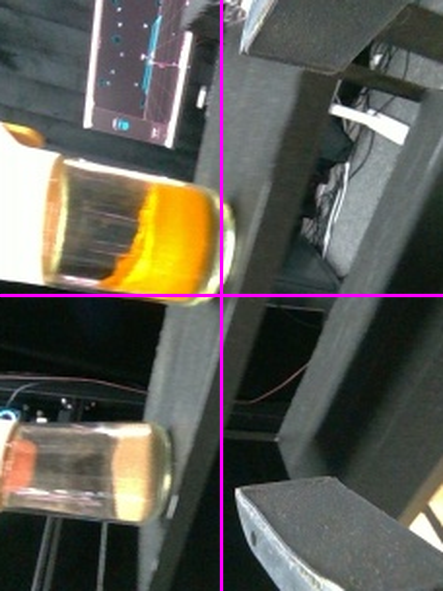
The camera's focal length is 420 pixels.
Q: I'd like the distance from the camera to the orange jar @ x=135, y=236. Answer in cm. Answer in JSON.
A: {"answer_cm": 18.1}
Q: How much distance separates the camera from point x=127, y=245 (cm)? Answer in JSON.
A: {"answer_cm": 18.1}
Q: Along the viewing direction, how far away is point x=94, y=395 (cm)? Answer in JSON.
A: {"answer_cm": 134.6}
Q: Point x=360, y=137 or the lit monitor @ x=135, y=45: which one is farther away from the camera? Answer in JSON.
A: {"answer": "point x=360, y=137"}
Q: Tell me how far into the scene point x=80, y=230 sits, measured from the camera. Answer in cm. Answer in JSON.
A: {"answer_cm": 17.7}
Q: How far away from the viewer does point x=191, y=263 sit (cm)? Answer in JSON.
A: {"answer_cm": 18.9}
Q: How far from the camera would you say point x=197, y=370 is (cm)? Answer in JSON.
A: {"answer_cm": 23.8}
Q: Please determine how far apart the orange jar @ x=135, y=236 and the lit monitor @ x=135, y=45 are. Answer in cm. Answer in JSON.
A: {"answer_cm": 190.6}
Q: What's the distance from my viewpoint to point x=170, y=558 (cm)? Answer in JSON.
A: {"answer_cm": 26.8}
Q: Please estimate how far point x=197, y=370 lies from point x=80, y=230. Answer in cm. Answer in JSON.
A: {"answer_cm": 10.3}
